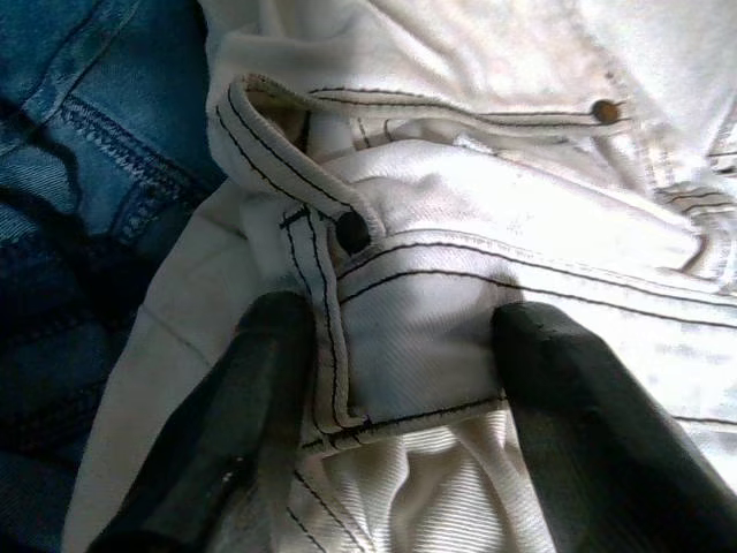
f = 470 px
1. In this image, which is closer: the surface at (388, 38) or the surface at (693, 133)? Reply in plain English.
Between the surface at (693, 133) and the surface at (388, 38), the nearer to the camera turns out to be the surface at (388, 38).
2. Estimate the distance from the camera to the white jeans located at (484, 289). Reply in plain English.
Measured from the camera, the white jeans located at (484, 289) are 0.096 m away.
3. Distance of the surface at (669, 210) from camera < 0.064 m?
no
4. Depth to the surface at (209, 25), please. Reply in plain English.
The camera depth at the surface at (209, 25) is 0.120 m.
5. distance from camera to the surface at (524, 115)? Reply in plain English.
Relative to the camera, the surface at (524, 115) sits at a depth of 0.130 m.
